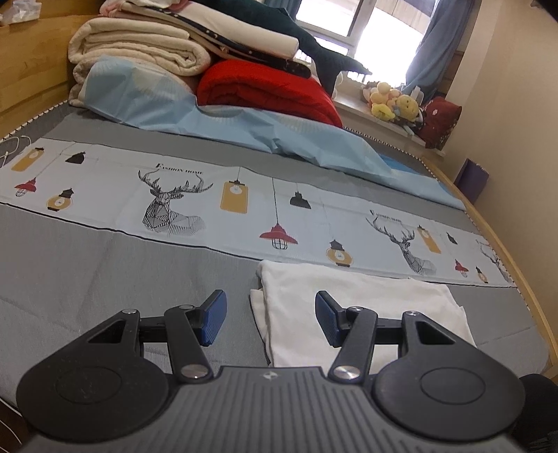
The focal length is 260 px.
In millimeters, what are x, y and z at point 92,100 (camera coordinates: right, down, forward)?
(-636, -473, 663)

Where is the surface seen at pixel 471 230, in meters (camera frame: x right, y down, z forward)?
(0.930, -0.016, 0.954)

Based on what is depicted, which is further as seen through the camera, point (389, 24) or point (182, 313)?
point (389, 24)

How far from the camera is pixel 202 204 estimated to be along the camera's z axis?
0.545 m

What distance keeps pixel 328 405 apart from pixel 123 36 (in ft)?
3.713

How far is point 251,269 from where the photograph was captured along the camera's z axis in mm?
452

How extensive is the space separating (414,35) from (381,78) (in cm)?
61.1

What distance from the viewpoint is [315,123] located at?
0.874m

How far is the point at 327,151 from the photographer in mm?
894

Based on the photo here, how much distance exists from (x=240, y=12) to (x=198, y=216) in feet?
2.972

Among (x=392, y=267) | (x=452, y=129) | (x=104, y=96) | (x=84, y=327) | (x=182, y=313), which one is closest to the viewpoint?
(x=182, y=313)

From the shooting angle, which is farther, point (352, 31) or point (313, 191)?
point (352, 31)

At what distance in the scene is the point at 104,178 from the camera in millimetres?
510

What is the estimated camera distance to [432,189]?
110.1 centimetres

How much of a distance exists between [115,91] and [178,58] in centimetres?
25.5

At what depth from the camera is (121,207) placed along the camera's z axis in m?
0.462

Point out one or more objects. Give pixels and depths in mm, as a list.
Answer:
- grey bed cover (104, 275): 345 mm
- red blanket (268, 91): 805 mm
- light blue sheet (216, 118): 845 mm
- white garment (372, 291): 485 mm

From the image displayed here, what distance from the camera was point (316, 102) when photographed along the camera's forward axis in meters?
0.846
